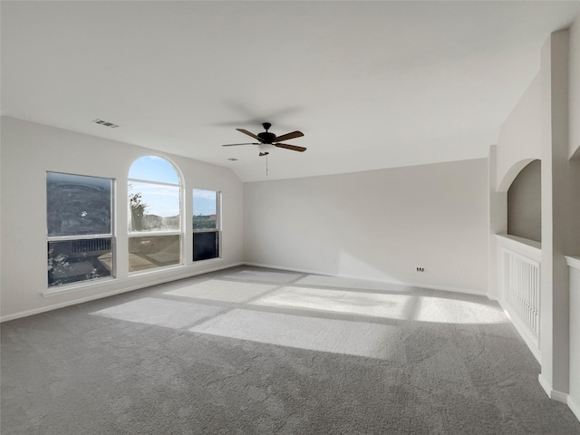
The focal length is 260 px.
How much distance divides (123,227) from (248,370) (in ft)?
12.9

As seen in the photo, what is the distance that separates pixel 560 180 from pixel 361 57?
73.1 inches

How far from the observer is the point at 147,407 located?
75.7 inches

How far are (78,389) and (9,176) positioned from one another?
128 inches

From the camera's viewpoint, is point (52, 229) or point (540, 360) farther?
point (52, 229)

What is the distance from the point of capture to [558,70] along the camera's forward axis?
1.96m

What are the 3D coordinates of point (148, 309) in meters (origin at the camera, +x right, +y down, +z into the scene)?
(-2.19, 1.42, 3.95)

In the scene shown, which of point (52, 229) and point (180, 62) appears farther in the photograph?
point (52, 229)

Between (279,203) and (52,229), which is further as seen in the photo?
(279,203)

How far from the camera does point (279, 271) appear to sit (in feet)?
22.3

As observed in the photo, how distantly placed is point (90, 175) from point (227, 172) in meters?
3.31

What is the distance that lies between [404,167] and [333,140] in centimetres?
185

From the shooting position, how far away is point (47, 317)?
143 inches

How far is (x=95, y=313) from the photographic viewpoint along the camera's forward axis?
3.80 metres

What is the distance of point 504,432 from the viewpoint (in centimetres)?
168

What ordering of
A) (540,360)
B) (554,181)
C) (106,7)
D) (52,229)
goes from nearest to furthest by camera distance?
(106,7) → (554,181) → (540,360) → (52,229)

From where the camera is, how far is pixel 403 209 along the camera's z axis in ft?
17.7

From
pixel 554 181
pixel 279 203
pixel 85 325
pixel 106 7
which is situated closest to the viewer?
pixel 106 7

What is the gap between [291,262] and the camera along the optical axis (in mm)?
6984

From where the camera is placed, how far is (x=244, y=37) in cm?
196

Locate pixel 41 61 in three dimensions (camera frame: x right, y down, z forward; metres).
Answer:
(-2.18, -1.37, 2.24)

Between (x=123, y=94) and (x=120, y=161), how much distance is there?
2356mm

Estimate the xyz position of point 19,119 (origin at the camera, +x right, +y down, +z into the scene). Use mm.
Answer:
(-3854, -1401, 3645)
